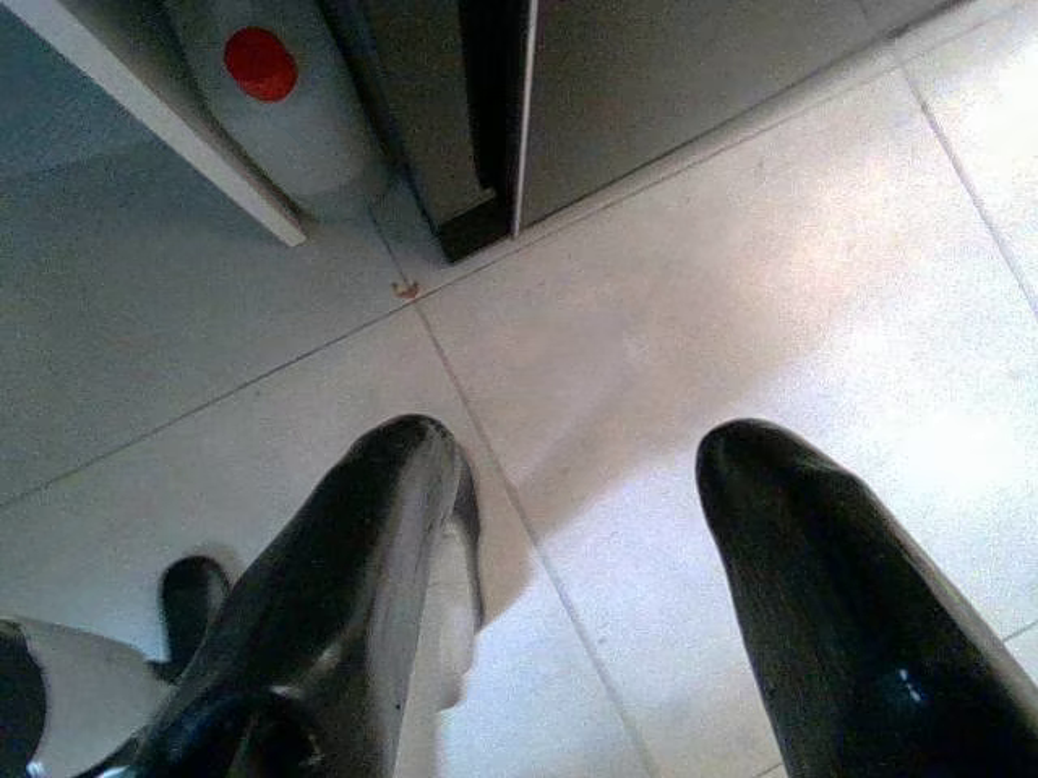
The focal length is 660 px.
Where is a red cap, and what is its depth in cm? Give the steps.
Location: (260, 64)
Opposite edges: (238, 87), (283, 42)
Apparent size = sqrt((283 - 238)^2 + (87 - 42)^2) = 64 px
Actual size ≈ 4.5 cm
Depth = focal length * actual size / apparent size = 660 * 4.5 / 64 = 46.4 cm
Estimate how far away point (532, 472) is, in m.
0.650
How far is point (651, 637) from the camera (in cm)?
64.9
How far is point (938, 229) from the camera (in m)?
0.688
